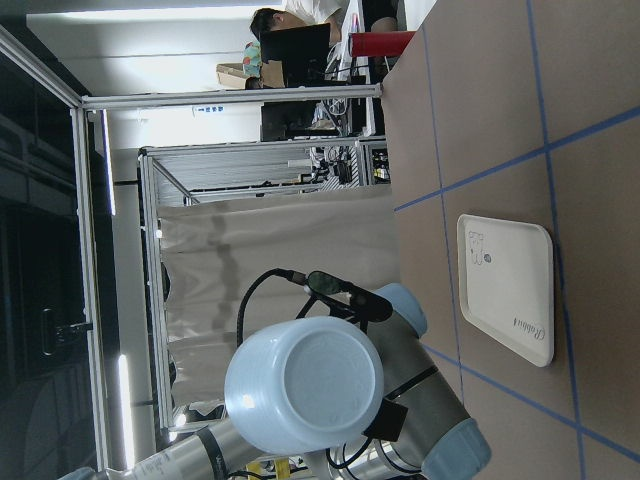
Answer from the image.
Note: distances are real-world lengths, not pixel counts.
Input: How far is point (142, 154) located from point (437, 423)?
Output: My estimate is 185.6 centimeters.
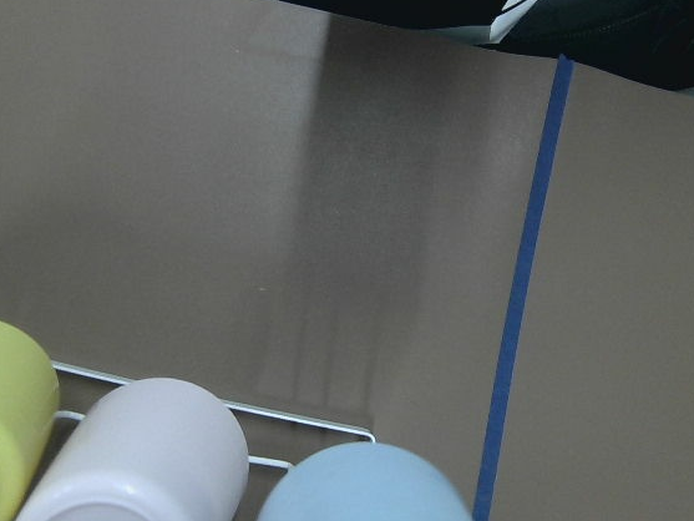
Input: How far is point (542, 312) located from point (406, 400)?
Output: My estimate is 9.8 centimeters.
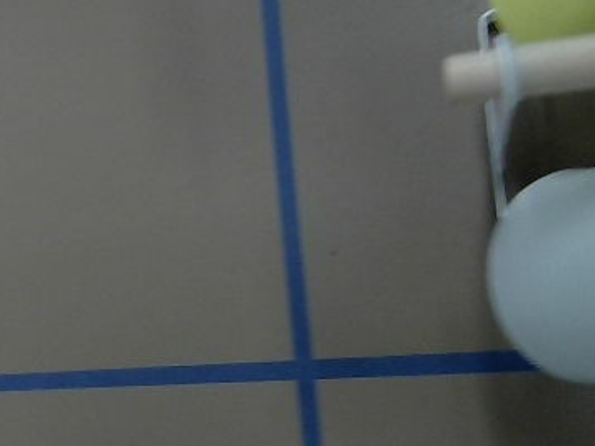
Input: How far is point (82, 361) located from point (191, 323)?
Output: My estimate is 6.9 centimeters.
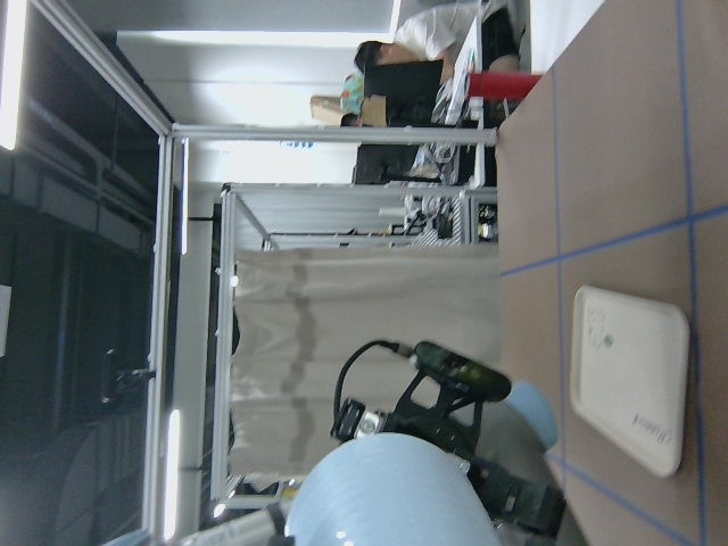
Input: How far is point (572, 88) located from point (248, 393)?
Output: My estimate is 151.8 centimeters.
